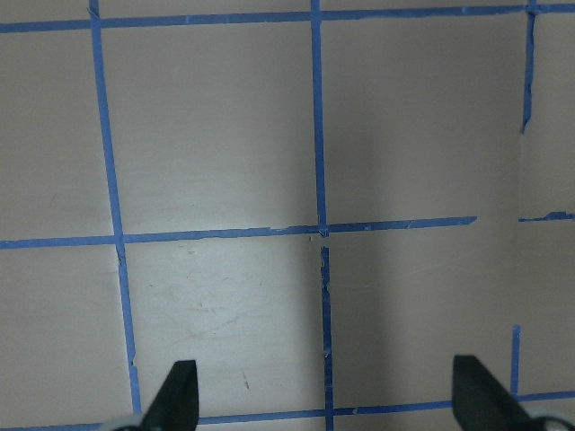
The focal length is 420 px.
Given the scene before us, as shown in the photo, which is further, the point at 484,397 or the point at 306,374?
the point at 306,374

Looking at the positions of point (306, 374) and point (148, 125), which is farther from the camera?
point (306, 374)

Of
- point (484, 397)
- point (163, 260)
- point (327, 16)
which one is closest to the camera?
point (484, 397)

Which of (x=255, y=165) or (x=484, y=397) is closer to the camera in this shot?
(x=484, y=397)

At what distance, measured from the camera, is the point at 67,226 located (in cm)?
48.2

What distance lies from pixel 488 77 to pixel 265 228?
31.1 cm

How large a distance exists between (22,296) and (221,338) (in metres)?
0.240

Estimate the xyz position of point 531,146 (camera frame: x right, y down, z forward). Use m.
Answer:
(0.284, -0.081, 0.491)

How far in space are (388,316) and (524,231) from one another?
0.195m

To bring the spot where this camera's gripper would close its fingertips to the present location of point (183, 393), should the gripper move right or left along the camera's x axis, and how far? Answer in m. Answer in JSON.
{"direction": "left", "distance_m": 0.045}

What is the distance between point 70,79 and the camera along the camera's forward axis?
45.7 centimetres

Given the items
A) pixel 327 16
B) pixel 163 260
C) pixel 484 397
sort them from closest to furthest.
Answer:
pixel 484 397, pixel 327 16, pixel 163 260

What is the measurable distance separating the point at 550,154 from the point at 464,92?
0.427ft

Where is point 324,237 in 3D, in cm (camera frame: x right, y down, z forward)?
(4.0, 2.7, 49.7)

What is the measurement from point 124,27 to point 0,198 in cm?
24.1

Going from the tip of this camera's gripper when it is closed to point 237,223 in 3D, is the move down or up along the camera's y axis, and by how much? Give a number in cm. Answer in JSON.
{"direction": "up", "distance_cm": 4.9}

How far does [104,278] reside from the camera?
0.494 m

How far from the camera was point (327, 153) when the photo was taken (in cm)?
48.2

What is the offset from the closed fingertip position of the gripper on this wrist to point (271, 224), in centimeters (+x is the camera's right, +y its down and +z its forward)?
(-3.5, -4.6, 33.2)

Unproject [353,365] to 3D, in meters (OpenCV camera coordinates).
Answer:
(0.078, 0.190, 0.525)

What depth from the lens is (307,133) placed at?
0.477 metres

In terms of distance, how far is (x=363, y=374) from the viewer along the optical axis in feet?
1.730

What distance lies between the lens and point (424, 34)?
1.529ft

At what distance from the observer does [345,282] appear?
1.664ft

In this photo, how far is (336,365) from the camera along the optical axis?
0.524 meters

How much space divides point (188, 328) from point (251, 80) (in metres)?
0.303

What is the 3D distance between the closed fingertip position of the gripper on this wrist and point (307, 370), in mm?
388
